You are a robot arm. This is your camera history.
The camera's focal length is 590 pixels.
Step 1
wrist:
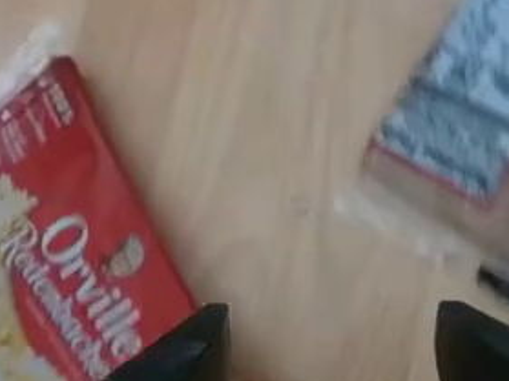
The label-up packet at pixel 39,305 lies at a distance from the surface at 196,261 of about five centimetres.
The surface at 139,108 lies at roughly twenty-one centimetres from the camera.
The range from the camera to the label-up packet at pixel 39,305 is nineteen centimetres.
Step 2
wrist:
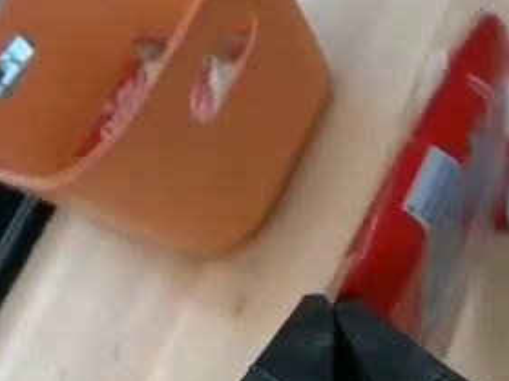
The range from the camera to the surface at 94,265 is forty-four centimetres.
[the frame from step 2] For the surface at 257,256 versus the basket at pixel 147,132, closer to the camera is the basket at pixel 147,132.
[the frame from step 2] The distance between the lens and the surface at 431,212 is thirteen centimetres.
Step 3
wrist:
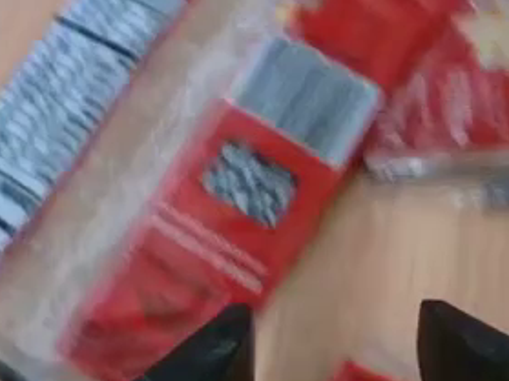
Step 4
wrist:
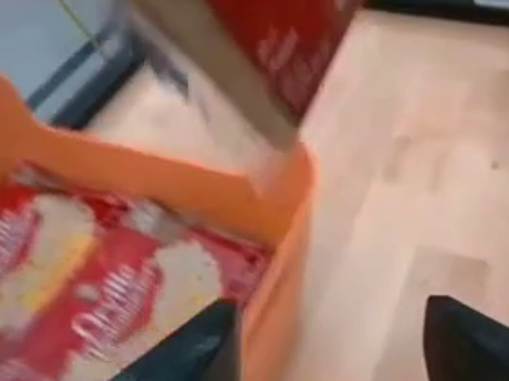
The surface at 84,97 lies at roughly fifty-three centimetres from the camera.
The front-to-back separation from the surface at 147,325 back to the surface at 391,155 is thirteen centimetres.
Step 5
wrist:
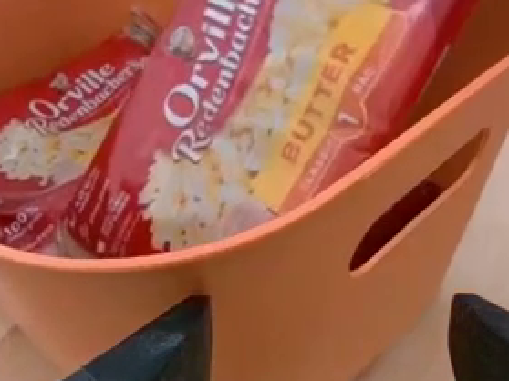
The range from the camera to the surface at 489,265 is twenty-five centimetres.
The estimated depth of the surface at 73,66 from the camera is thirty-two centimetres.
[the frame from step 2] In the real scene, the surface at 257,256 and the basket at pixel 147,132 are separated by eleven centimetres, point to point.
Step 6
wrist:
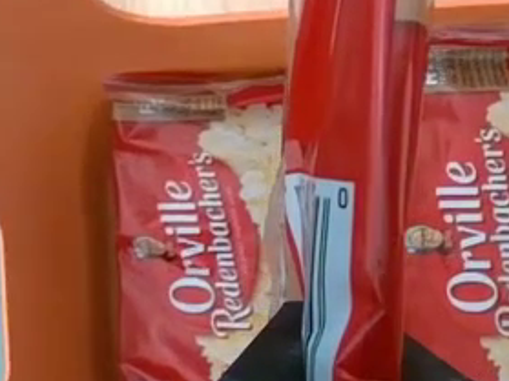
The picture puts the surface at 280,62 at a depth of twenty-two centimetres.
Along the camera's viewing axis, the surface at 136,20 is twenty centimetres out.
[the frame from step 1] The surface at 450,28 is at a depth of seventeen centimetres.
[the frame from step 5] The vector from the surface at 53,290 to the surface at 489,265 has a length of nineteen centimetres.
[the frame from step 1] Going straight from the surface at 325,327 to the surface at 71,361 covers eight centimetres.
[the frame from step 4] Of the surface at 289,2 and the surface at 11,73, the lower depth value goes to the surface at 289,2.
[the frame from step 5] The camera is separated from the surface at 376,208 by fourteen centimetres.
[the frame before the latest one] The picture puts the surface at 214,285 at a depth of eleven centimetres.
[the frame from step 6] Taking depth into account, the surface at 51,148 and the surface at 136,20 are five centimetres apart.
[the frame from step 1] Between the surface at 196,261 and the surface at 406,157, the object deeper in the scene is the surface at 196,261.
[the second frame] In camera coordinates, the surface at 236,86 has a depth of thirty centimetres.
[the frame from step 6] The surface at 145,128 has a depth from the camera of twenty-three centimetres.
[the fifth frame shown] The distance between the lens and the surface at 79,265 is eleven centimetres.
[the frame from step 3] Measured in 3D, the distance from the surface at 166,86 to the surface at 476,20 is ten centimetres.
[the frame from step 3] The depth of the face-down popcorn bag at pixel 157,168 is eighteen centimetres.
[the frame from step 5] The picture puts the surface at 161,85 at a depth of twenty centimetres.
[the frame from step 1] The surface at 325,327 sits seventeen centimetres from the camera.
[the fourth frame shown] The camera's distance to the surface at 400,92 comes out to fifty-one centimetres.
